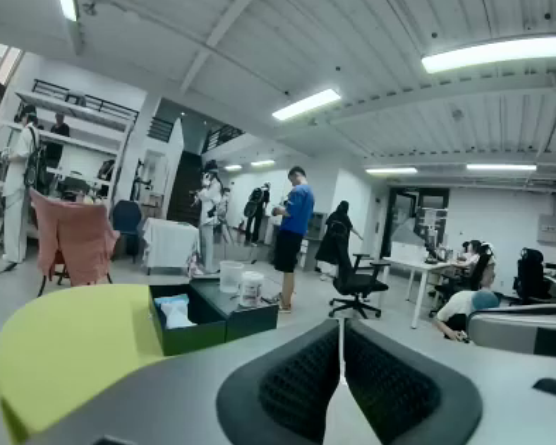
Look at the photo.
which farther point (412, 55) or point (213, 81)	point (213, 81)
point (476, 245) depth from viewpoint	8.9 ft
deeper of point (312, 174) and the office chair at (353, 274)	point (312, 174)
